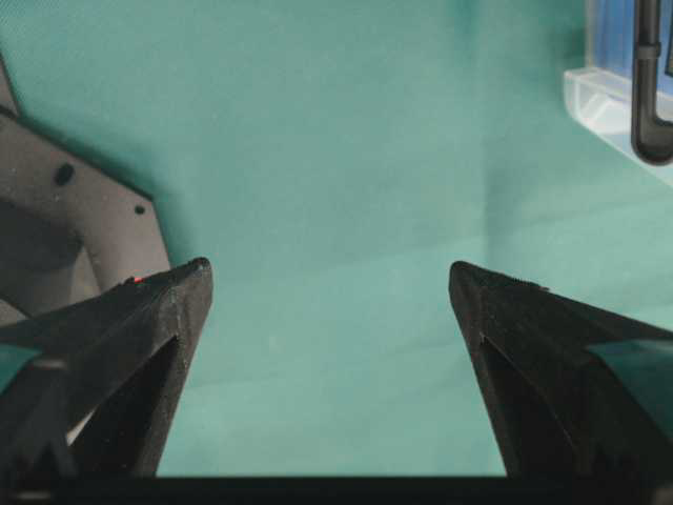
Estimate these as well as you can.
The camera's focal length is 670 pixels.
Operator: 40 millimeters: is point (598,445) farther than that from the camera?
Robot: yes
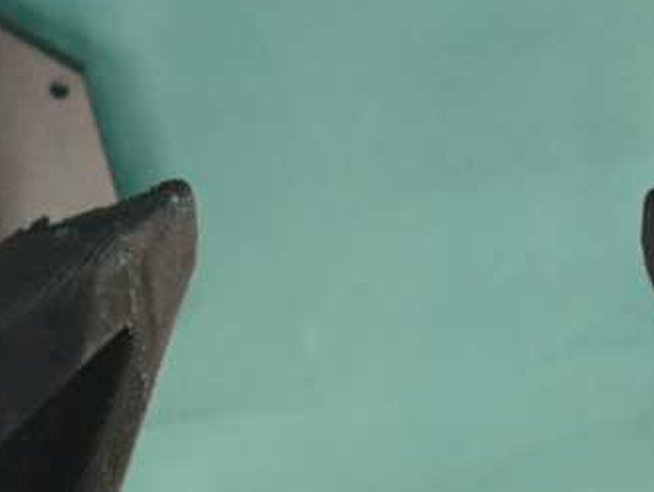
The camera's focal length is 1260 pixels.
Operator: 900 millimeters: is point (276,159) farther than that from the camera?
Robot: no
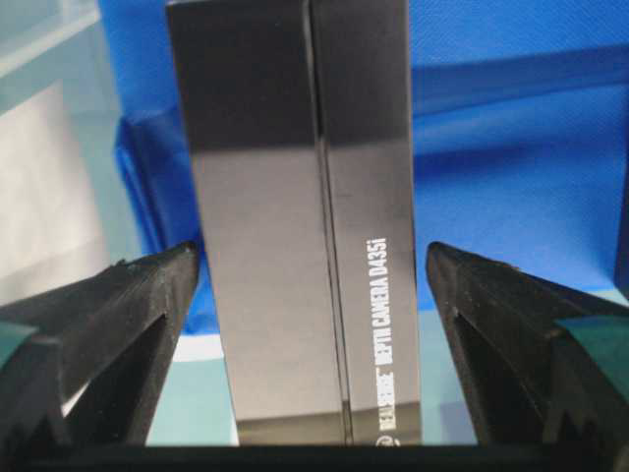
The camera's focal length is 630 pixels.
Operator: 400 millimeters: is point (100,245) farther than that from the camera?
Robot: no
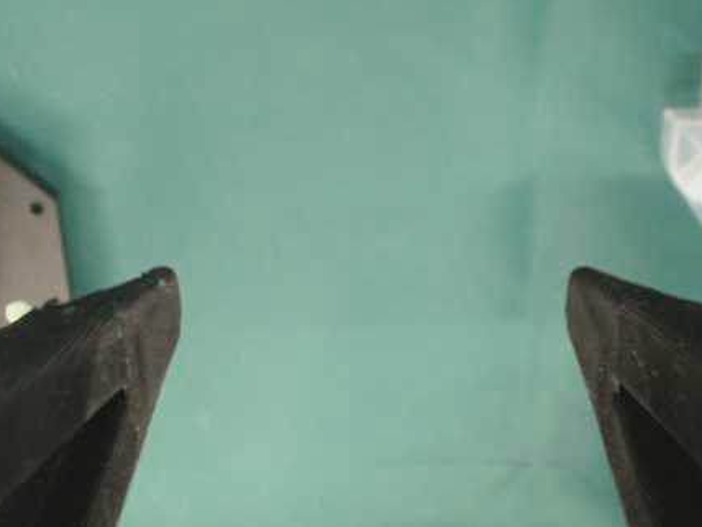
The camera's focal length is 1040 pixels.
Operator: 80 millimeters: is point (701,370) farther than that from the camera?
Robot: yes
